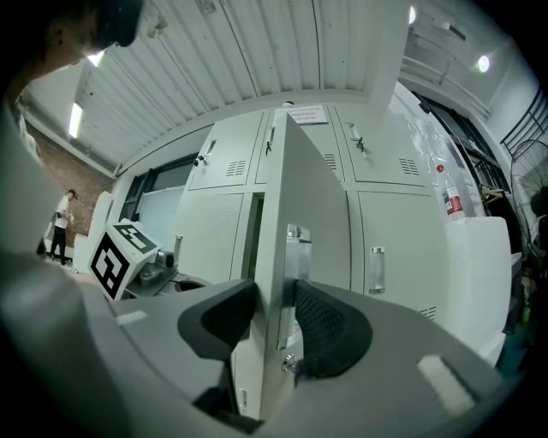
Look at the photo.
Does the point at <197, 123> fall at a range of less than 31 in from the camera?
no
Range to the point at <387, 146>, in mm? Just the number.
331
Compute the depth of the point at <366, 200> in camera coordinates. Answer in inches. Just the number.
11.7
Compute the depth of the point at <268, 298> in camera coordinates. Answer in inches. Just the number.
3.6
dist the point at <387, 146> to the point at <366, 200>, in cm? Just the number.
24.9
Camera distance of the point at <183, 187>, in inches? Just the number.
65.5
